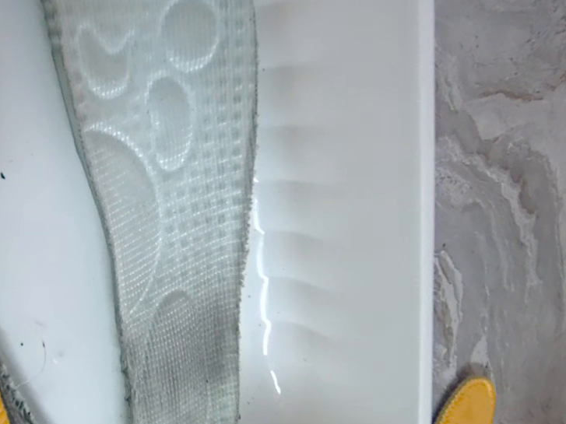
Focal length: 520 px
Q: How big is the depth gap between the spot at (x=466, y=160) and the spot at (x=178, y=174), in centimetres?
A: 14.8 cm
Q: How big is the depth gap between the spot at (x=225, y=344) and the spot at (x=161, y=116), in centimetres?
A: 4.4 cm
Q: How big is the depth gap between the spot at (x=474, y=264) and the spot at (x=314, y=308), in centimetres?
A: 13.6 cm
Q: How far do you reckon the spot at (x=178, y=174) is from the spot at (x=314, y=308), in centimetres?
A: 8.7 cm
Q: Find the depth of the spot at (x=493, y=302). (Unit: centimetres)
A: 41.1 cm
